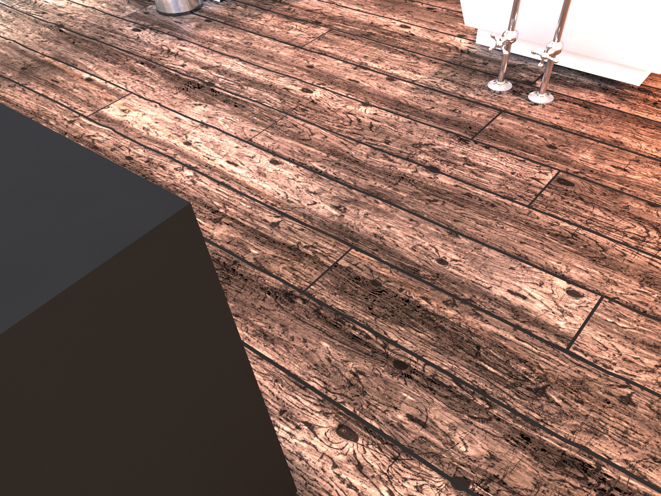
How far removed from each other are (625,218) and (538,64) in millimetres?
609

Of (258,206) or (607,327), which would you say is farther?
(258,206)

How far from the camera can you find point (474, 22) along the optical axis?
2.19 meters

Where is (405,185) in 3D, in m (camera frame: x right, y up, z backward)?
(0.22, 0.26, -1.72)

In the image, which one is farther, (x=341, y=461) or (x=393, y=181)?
(x=393, y=181)

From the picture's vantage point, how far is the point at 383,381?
1.28 metres

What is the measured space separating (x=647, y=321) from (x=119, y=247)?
1287mm

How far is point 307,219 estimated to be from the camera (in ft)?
5.39

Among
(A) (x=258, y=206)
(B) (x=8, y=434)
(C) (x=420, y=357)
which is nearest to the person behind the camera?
(B) (x=8, y=434)

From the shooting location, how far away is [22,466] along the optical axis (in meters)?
0.47

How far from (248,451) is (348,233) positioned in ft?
2.84

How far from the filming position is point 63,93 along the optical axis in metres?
2.22

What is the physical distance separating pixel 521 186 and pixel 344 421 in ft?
2.99

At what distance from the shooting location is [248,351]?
53.0 inches

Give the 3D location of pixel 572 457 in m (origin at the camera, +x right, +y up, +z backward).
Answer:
(0.48, -0.37, -1.14)

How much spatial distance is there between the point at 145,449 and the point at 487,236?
1171mm

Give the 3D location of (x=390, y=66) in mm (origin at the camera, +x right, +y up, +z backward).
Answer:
(233, 795, -2230)

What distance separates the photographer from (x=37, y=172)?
0.50 metres

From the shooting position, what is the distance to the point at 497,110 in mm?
1976

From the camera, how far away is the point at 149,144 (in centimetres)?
195

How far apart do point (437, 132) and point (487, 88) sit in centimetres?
34

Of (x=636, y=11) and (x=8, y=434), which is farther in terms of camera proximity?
(x=636, y=11)

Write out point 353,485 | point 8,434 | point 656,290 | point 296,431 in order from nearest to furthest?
1. point 8,434
2. point 353,485
3. point 296,431
4. point 656,290
